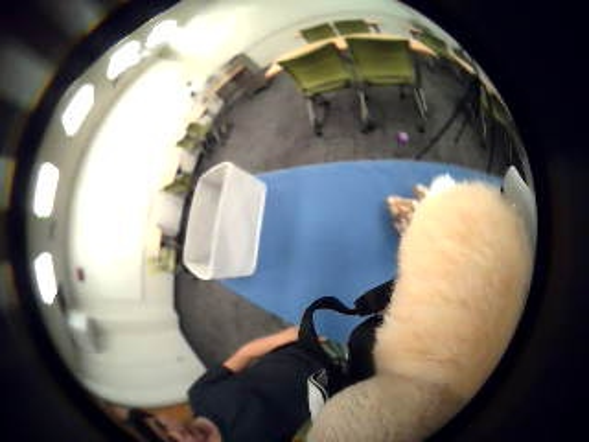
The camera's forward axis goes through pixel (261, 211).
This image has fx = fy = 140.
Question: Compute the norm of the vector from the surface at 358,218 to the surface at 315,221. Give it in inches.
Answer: 4.2

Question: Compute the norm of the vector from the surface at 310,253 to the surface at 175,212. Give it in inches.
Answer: 103.9

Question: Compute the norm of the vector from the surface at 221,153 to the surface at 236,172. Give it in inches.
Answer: 82.1

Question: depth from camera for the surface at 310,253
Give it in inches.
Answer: 13.6

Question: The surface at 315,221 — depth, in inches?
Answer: 14.1

